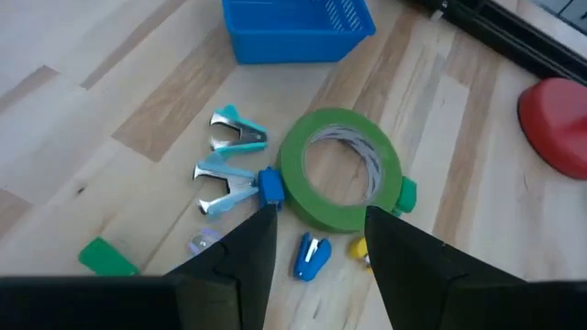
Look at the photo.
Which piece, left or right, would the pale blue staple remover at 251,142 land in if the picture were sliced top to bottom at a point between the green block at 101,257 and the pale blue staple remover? Right
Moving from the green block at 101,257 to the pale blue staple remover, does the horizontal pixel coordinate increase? Yes
